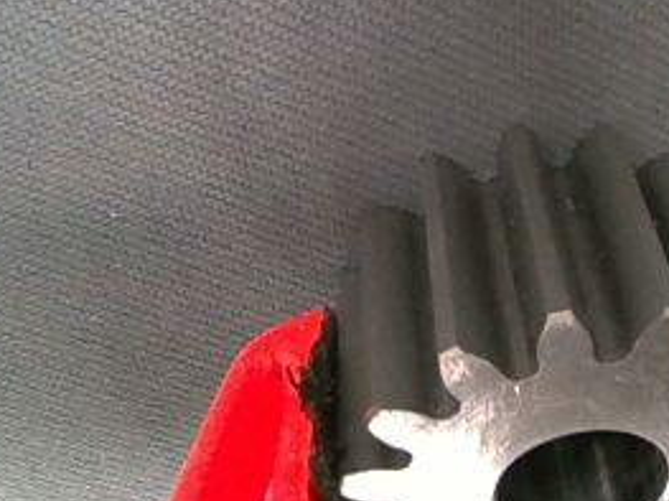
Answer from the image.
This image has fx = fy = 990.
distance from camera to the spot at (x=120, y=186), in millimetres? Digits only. 95
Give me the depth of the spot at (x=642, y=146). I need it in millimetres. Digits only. 92
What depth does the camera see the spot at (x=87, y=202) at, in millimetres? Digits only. 96
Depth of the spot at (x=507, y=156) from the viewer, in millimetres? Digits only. 89
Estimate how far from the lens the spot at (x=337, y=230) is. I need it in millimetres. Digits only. 98
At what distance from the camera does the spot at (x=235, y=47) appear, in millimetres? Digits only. 84
